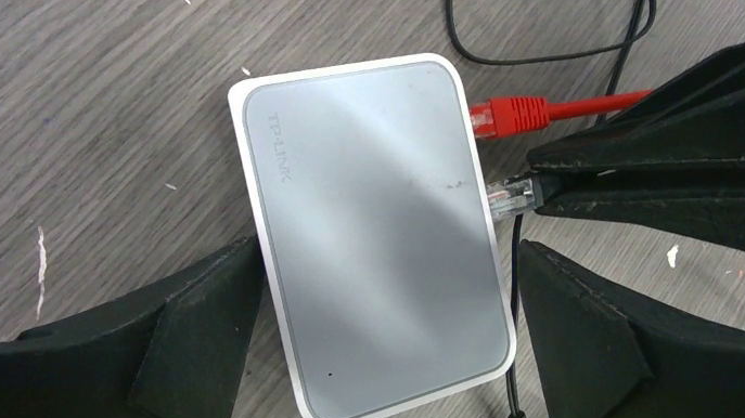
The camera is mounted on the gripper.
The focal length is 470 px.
Where does the red connector at (509, 116) sit laterally compared with the fingertips? It's 39 millimeters to the right.
